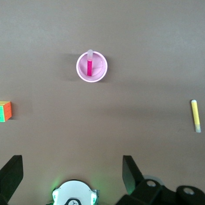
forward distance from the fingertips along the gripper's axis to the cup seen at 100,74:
376 mm
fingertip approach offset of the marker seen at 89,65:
376 mm
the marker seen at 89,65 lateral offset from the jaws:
28 mm to the right
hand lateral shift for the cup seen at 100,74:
64 mm to the right
